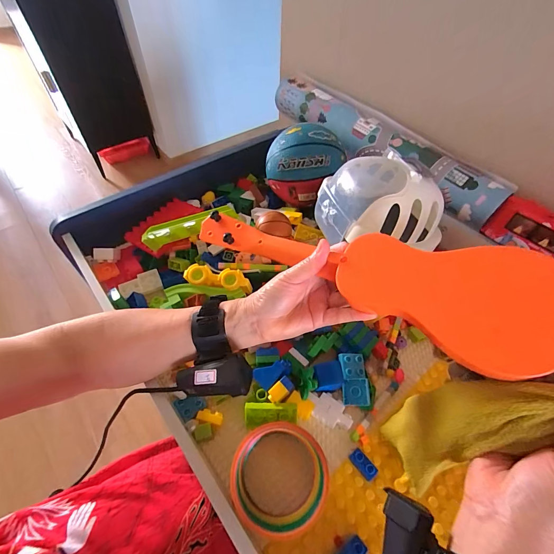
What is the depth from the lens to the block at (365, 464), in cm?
34.9
